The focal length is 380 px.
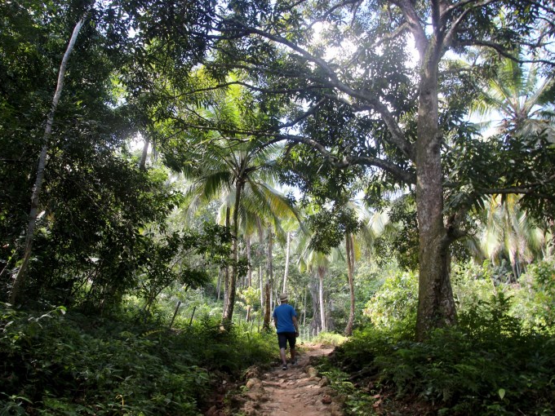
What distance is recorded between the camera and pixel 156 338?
21.7ft

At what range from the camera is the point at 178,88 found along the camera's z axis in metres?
8.03

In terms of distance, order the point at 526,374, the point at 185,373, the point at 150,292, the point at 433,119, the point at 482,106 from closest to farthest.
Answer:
the point at 526,374
the point at 185,373
the point at 433,119
the point at 150,292
the point at 482,106

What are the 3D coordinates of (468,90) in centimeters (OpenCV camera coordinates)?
(470, -287, 942)

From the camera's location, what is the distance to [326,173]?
8.32 meters

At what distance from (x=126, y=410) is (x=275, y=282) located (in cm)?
3608

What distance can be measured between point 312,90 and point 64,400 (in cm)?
655

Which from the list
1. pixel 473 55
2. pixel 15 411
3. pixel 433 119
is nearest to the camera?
pixel 15 411

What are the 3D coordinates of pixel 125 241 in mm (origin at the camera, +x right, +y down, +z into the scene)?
(-2904, 647, 7339)

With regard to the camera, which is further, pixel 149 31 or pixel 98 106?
pixel 98 106

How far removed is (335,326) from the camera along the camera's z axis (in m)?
37.4

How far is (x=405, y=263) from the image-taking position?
33.8 ft

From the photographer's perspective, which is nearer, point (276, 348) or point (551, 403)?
point (551, 403)

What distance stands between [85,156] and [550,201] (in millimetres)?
8022

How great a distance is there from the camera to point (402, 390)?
15.0ft

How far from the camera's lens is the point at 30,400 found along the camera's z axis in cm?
325

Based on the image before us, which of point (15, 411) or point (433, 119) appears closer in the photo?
point (15, 411)

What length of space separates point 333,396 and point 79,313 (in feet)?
15.9

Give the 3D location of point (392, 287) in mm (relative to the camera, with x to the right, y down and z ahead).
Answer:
(4230, 2914, 14065)

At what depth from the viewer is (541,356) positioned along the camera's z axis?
13.3 ft

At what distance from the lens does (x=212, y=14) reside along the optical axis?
20.0 feet

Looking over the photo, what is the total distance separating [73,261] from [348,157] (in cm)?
575

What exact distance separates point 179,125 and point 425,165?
4.96 metres
